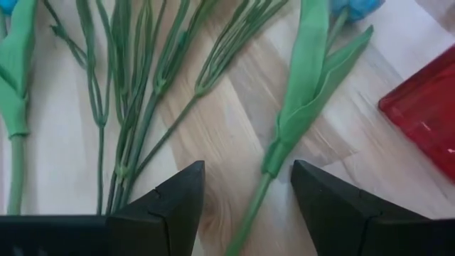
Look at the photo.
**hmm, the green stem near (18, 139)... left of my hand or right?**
Left

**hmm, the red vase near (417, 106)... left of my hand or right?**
Right

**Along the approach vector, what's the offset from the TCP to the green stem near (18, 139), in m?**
0.014 meters

